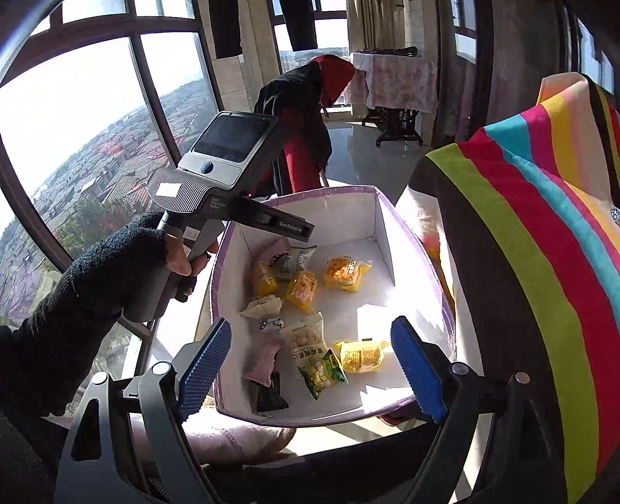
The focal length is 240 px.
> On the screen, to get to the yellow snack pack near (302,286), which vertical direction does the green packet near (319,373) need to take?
up
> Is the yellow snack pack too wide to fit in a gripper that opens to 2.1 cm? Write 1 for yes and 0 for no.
1
